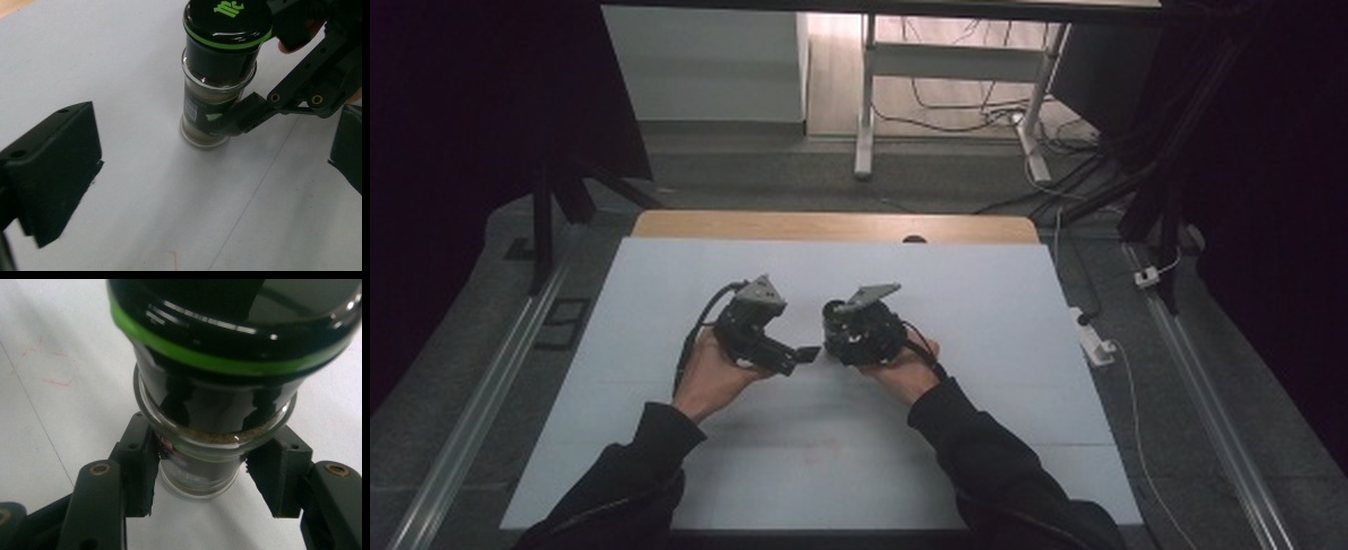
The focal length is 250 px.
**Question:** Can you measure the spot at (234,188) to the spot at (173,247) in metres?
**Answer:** about 0.059m

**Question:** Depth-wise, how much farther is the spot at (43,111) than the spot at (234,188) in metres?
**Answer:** about 0.030m

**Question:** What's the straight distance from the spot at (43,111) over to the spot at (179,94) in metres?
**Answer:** about 0.112m

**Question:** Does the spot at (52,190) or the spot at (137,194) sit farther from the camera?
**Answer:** the spot at (137,194)

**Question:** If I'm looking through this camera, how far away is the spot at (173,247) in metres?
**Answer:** about 0.159m

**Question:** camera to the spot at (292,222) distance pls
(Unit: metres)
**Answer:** about 0.167m

